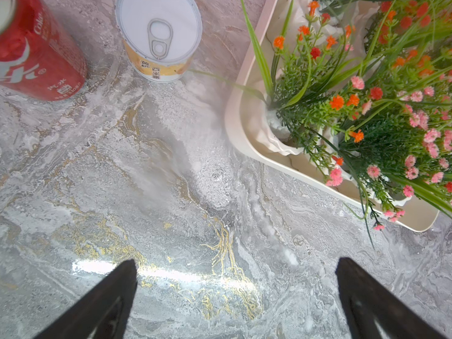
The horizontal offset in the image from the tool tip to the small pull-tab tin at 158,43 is 72mm left.
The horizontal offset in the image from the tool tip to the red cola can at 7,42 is 129mm left.
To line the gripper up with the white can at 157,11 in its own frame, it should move 73mm left and 109mm up.
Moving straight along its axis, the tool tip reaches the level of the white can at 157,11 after 160mm.
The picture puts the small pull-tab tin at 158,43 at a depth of 190mm.
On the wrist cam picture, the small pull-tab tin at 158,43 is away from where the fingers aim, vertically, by 85mm up.
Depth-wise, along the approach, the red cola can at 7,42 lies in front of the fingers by 67mm.
